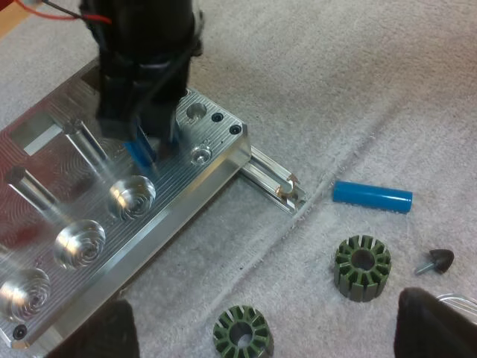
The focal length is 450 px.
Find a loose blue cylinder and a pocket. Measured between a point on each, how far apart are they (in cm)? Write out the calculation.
Loose blue cylinder: pixel (371, 196), depth ≈ 38.8 cm
Pocket: pixel (133, 195), depth ≈ 36.8 cm
Gap across the image ≈ 19.8 cm
Depth gap = 38.8 − 36.8 = 2.0 cm
Straight-line distance = √(gap across the image² + depth gap²) = √(19.8² + 2.0²) = 19.9 cm
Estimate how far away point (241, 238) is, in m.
0.398
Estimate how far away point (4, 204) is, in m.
0.377
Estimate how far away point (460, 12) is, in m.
0.499
